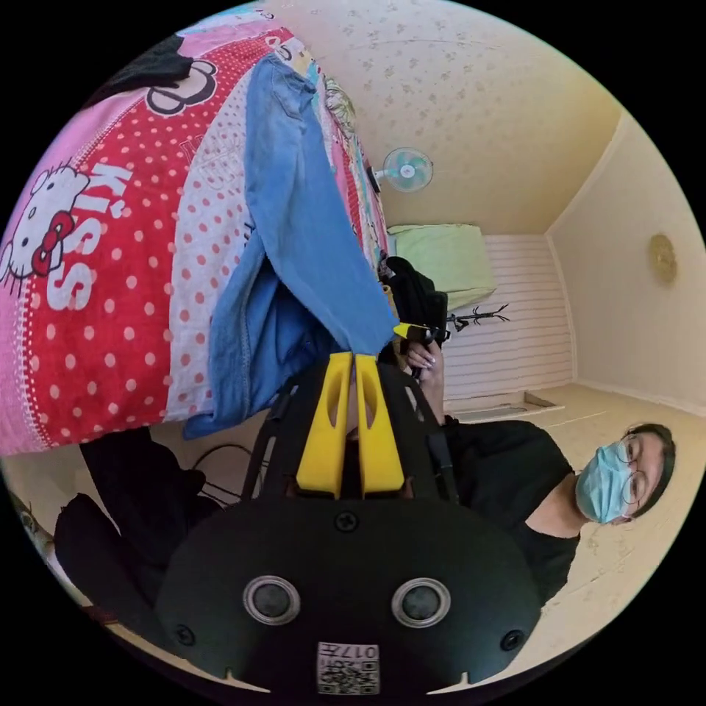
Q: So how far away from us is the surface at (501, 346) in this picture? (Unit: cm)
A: 219.0 centimeters
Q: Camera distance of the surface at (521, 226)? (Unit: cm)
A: 175.7 centimeters
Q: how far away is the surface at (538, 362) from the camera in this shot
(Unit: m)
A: 1.982 meters
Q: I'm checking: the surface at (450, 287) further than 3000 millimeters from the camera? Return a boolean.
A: False
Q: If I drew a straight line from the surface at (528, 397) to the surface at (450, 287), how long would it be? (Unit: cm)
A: 165.2 centimeters
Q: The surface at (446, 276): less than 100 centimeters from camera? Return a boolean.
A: False
